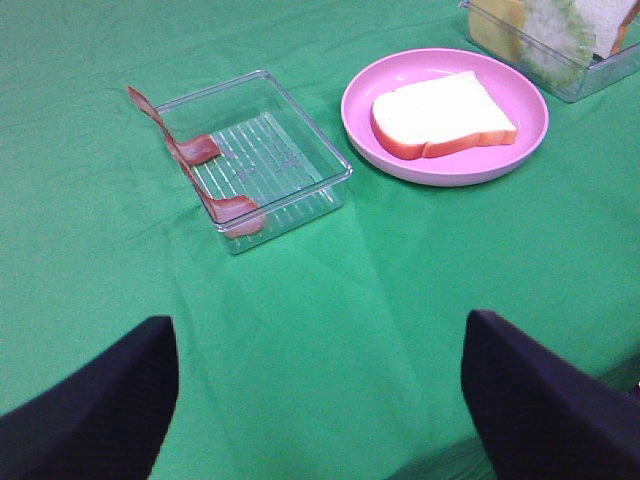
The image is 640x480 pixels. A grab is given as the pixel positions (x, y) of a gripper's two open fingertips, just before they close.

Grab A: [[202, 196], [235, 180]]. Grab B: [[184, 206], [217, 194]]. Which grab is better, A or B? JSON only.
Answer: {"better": "B", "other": "too_narrow"}

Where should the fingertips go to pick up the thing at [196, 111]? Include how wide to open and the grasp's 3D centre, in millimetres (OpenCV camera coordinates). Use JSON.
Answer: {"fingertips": [[177, 189], [203, 179]], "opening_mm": 27, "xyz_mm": [-125, -33, 482]}

